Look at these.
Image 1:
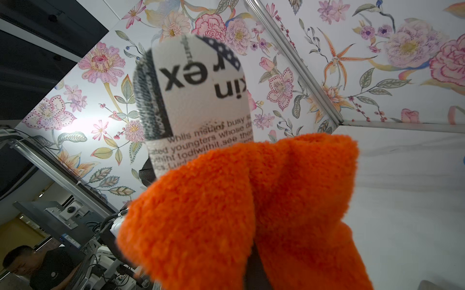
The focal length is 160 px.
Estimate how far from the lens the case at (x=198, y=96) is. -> 7.8cm
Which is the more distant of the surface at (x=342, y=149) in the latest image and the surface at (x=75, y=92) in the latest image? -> The surface at (x=75, y=92) in the latest image
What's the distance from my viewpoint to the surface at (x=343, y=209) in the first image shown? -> 8.3cm
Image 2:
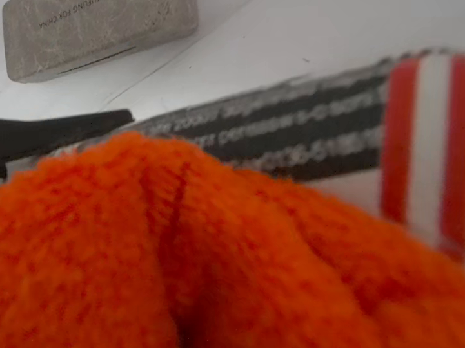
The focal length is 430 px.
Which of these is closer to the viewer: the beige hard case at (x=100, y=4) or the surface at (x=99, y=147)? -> The surface at (x=99, y=147)
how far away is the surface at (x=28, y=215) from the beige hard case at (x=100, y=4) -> 25.2cm
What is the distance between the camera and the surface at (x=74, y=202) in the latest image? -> 6.3cm
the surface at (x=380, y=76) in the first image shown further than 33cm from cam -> Yes
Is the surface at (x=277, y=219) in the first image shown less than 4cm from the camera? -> No
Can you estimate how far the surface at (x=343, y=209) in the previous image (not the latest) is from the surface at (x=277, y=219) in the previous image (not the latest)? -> 3.5cm
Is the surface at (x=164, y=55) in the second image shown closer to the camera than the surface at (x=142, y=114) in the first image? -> No
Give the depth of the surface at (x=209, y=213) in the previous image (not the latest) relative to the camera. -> 6.1cm
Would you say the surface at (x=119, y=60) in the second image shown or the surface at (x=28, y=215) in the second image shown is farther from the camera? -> The surface at (x=119, y=60) in the second image shown
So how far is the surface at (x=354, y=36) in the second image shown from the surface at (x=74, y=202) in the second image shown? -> 22.6cm
